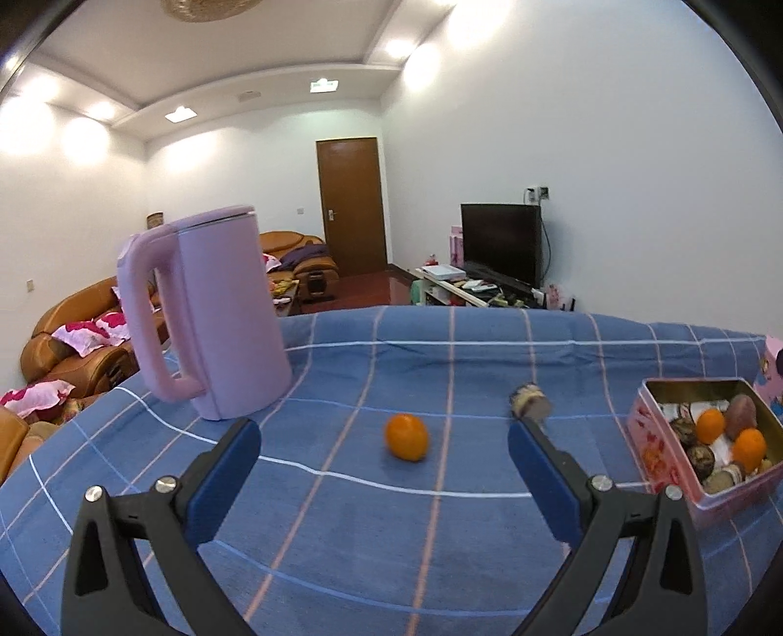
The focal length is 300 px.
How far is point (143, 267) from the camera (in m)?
0.183
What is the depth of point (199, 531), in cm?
5.5
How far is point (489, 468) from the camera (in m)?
0.209
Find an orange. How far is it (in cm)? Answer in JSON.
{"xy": [406, 437], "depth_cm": 22.0}
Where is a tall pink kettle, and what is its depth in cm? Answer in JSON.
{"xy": [220, 318], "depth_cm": 25.9}
